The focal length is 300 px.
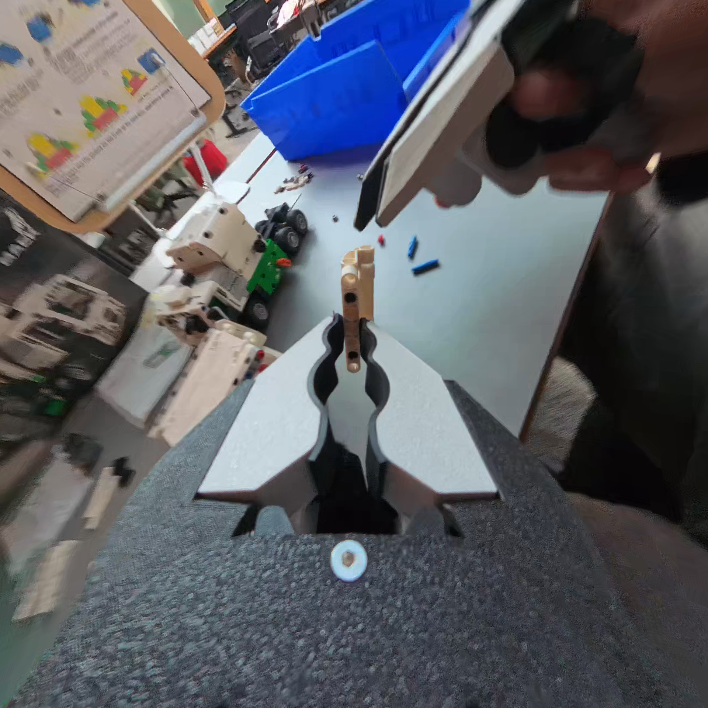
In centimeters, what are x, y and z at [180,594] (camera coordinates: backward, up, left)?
(-4.6, -3.7, 2.7)

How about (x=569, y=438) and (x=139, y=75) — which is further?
(x=569, y=438)

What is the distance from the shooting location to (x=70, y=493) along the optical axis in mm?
338

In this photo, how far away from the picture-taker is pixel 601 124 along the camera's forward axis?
122mm

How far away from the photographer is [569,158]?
143mm

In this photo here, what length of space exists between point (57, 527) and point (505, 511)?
46.0cm

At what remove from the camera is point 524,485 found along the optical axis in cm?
6.5

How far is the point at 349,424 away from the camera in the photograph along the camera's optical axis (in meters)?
0.215

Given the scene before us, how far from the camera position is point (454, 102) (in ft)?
0.346

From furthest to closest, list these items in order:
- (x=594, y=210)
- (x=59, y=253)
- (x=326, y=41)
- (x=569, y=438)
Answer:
(x=569, y=438) > (x=326, y=41) > (x=59, y=253) > (x=594, y=210)

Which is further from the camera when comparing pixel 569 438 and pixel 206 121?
pixel 569 438

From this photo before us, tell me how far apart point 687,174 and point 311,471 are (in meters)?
0.221

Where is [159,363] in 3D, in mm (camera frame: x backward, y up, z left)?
(-380, -12, 248)

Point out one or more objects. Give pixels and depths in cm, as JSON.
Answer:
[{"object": "grey table", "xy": [497, 306], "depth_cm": 20.9}]

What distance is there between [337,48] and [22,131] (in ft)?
1.634

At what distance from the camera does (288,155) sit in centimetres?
53.3

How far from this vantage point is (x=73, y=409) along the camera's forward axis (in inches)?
16.57

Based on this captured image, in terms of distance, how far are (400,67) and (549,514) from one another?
67.1 cm
